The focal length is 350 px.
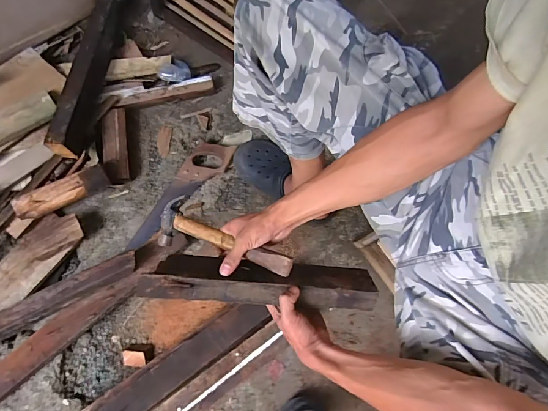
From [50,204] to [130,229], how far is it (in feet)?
0.576

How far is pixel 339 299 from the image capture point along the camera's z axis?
556mm

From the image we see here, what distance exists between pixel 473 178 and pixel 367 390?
0.956 ft

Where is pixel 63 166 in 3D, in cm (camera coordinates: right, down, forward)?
(-50.2, -9.3, 84.8)

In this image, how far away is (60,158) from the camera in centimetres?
80.9

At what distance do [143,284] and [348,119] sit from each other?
36.3 centimetres

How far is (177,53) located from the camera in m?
0.938

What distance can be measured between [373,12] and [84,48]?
77.7 centimetres

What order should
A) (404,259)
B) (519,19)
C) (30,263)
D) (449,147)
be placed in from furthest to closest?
(30,263)
(404,259)
(449,147)
(519,19)

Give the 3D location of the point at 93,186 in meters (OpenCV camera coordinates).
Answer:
(-0.402, -0.043, 0.790)

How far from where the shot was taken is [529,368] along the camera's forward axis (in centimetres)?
40.6

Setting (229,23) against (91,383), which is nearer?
(91,383)

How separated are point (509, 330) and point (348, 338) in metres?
0.447

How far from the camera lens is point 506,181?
0.334m

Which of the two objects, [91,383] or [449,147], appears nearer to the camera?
[449,147]

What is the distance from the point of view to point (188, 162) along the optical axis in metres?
0.862

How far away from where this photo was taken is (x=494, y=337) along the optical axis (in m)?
0.431

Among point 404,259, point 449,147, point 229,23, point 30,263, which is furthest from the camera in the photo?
point 229,23

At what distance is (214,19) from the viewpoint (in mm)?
925

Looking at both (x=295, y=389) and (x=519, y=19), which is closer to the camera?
(x=519, y=19)

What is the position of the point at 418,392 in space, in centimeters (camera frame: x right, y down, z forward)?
(16.1, 21.0, 39.7)

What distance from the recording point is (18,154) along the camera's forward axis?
826 millimetres

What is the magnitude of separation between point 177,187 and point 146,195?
8.2 cm
